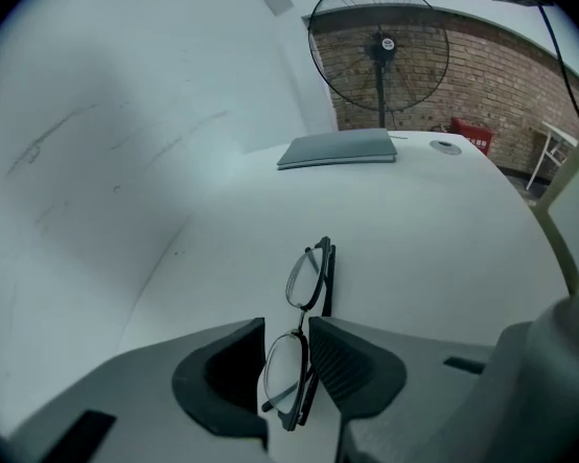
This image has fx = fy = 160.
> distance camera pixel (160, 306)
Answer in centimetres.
16.9
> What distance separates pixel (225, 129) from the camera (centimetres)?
38.3
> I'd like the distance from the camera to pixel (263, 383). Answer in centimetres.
9.3
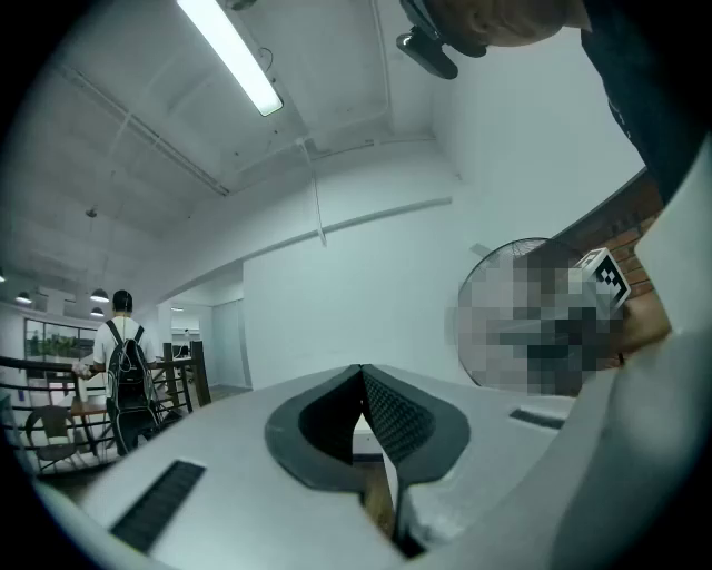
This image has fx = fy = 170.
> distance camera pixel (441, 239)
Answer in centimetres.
134.1
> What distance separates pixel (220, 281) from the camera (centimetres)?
367.9
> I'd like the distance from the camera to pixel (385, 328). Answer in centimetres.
128.8
